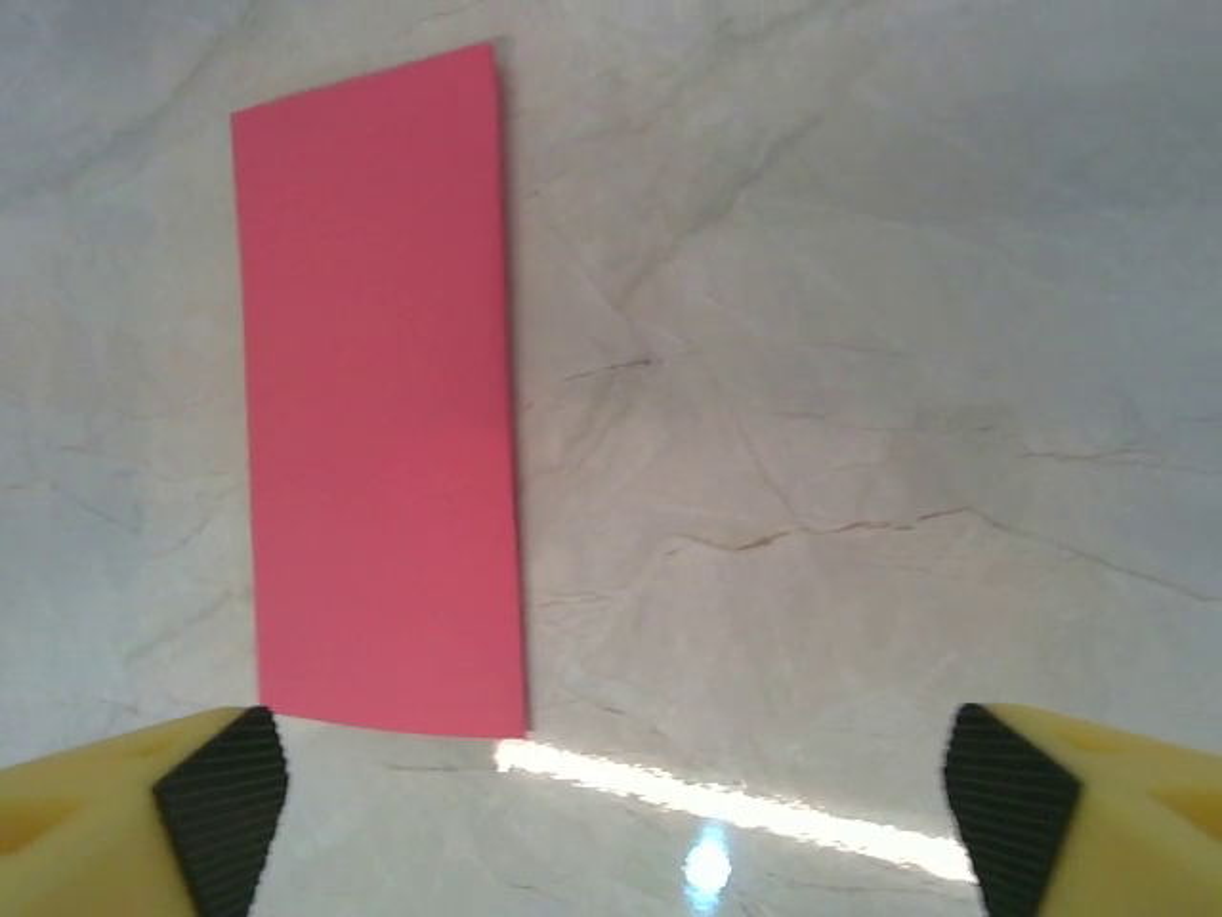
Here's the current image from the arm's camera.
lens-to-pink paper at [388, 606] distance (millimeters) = 228
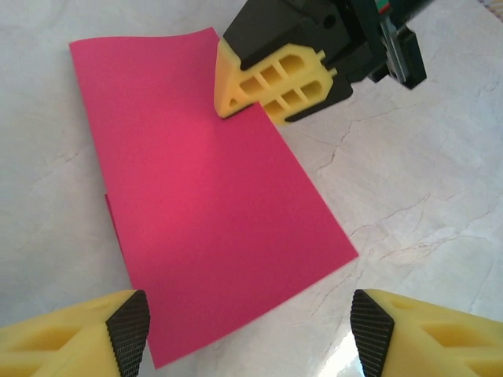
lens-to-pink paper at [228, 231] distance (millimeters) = 144
